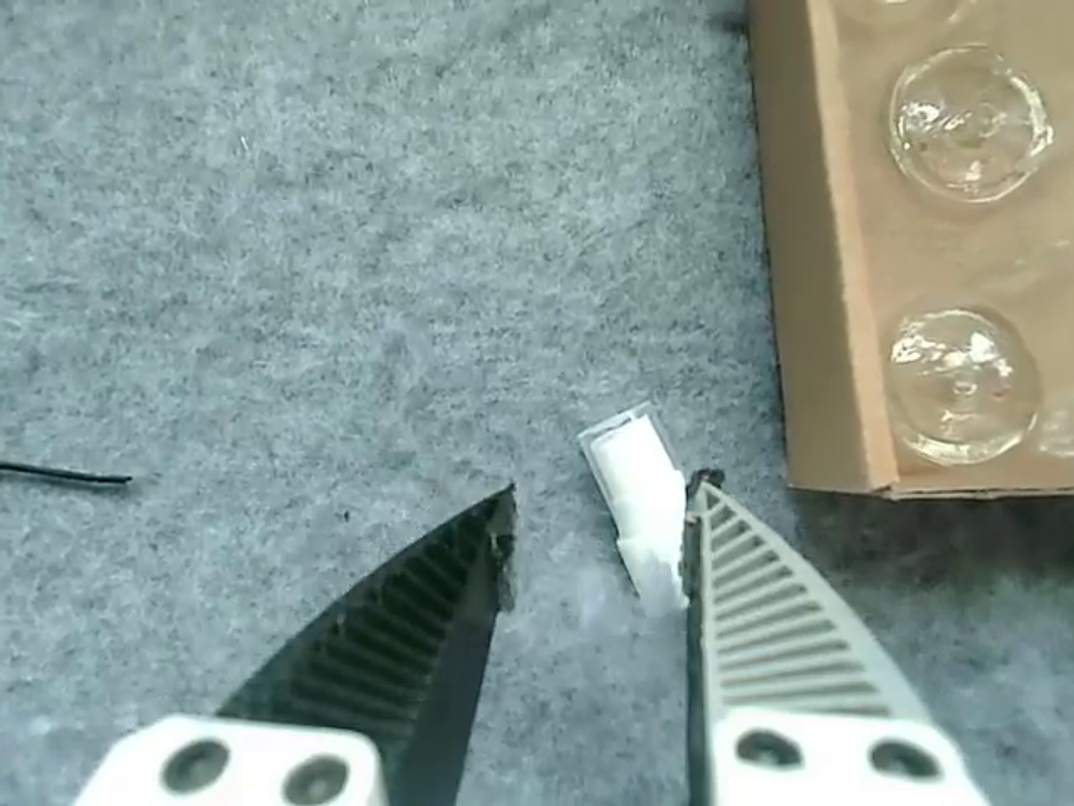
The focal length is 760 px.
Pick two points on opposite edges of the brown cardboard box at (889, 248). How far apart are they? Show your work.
Physical span ≈ 6.2 cm
Opposite edges: (769, 248), (1031, 248)
Apparent span = 1031 − 769 = 262 px
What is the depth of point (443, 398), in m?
0.17
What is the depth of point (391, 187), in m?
0.18
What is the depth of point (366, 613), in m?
0.10
